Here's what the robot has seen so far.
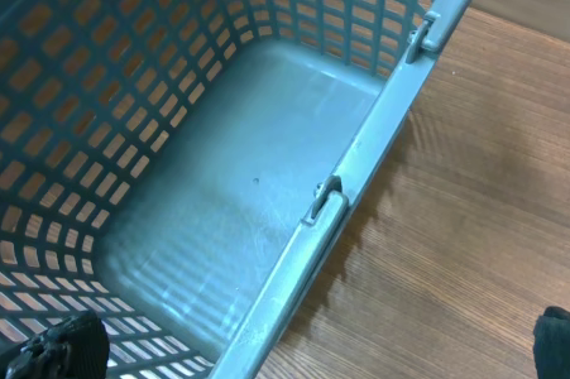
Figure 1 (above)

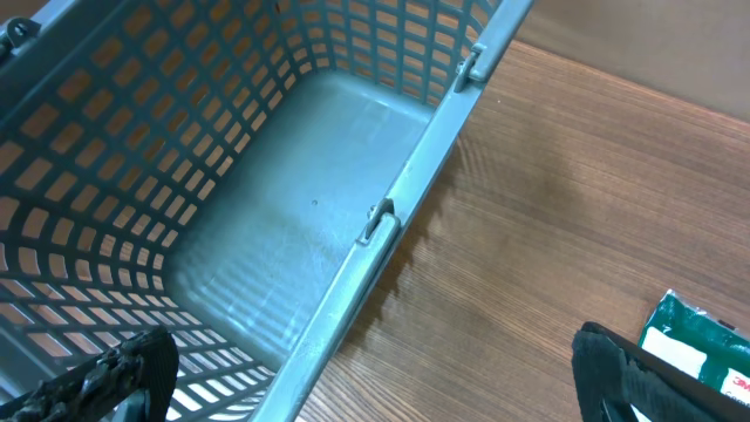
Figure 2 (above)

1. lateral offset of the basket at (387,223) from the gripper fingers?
0.6 cm to the right
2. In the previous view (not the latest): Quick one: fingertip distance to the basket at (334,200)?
8.5 cm
